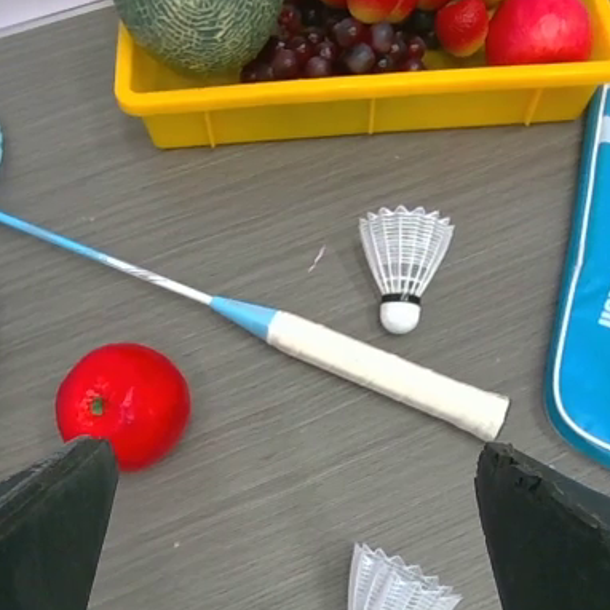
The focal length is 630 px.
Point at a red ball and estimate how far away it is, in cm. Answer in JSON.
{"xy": [123, 395], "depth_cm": 34.6}
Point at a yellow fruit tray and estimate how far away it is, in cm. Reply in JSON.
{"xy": [460, 95], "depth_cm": 45.8}
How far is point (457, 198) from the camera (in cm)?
47.3
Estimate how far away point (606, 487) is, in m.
0.386
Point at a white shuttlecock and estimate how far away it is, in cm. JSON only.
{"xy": [396, 606], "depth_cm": 32.0}
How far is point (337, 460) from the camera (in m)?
0.397
